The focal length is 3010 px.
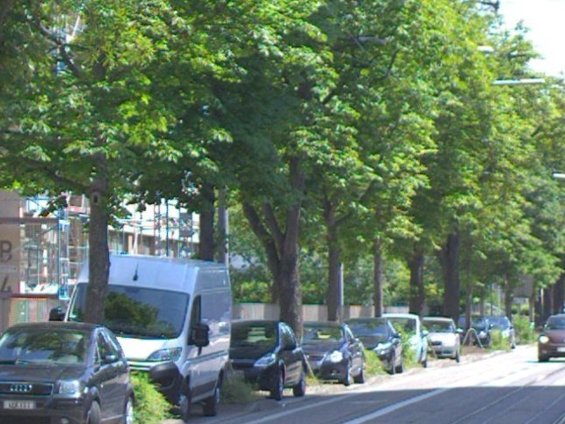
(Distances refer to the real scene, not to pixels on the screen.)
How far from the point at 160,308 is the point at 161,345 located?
2.15 m

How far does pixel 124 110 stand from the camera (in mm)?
41996

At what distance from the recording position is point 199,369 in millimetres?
44325

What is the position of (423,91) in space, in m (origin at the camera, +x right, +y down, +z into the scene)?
(3.42, -2.89, 73.10)

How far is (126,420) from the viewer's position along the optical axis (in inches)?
1497

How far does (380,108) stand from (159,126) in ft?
67.6

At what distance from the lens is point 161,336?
1750 inches

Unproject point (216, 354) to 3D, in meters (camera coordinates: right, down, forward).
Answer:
(-0.99, 2.13, 45.17)

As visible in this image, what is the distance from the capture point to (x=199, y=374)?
44211mm

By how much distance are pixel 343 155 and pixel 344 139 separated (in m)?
0.31

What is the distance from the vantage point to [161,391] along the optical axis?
41.9 metres

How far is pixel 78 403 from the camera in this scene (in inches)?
1479

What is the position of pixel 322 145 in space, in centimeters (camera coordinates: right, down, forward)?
(77, -129, 5907)

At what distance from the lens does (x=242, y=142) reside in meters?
51.0

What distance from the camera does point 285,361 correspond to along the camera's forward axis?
5566 centimetres
